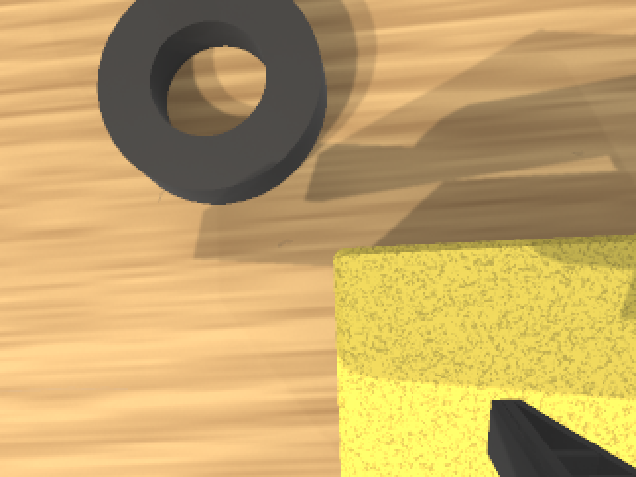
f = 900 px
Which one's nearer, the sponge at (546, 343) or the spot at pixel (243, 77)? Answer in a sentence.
The sponge at (546, 343) and the spot at pixel (243, 77) differ in depth, and the closer of them is the sponge at (546, 343).
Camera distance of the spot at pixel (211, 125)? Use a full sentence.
The distance from the camera to the spot at pixel (211, 125) comes out to 26.2 cm.
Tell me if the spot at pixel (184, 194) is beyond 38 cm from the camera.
no
